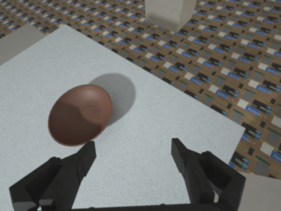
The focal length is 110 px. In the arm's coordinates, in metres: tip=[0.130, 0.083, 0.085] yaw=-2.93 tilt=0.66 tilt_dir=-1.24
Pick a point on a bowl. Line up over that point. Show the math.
Bowl: at (80, 115)
Spot straight below the gripper: (142, 150)
Error right in the picture: about -0.159 m
Error up in the picture: about 0.092 m
Picture right, in the arm's axes = (cos(yaw), sin(yaw)) = (cos(-2.93), sin(-2.93)) = (-0.978, -0.210)
Picture up, in the arm's axes = (-sin(yaw), cos(yaw)) = (0.210, -0.978)
Move = error right * picture right + error up * picture up = -0.159 * (-0.978, -0.210) + 0.092 * (0.210, -0.978) = (0.175, -0.057) m
Target = tip + move = (0.130, 0.083) + (0.175, -0.057) = (0.305, 0.026) m
Length of the move = sqrt(0.175^2 + (-0.057)^2) = 0.184 m
Lined up to begin with (within 0.02 m)? 0.184 >= 0.02, so no
